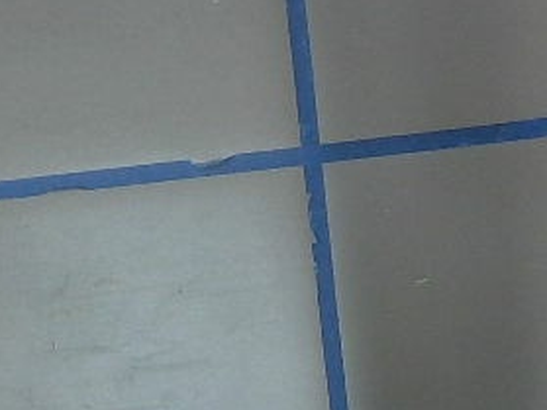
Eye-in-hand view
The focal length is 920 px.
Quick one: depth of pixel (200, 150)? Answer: 19.0 in
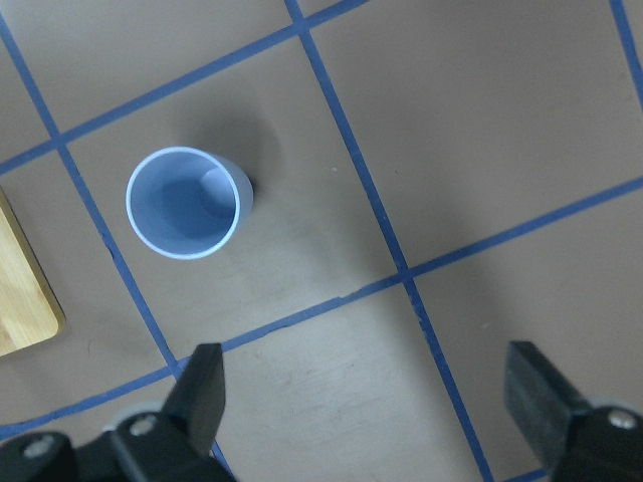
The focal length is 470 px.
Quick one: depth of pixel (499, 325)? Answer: 16.9 in
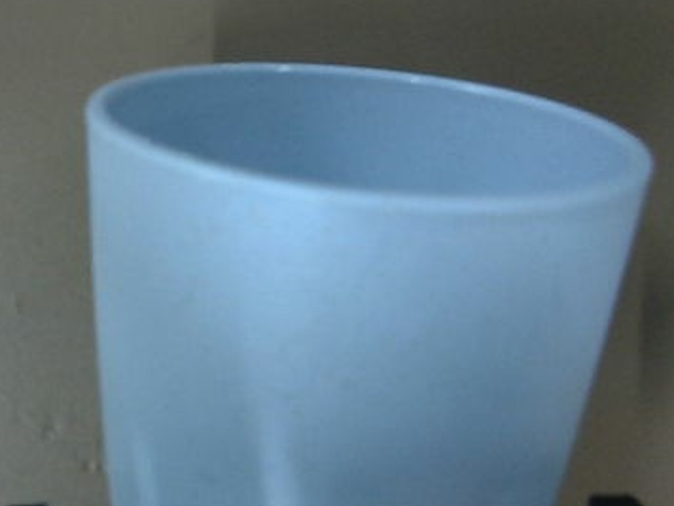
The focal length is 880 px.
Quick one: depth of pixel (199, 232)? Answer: 4.0 in
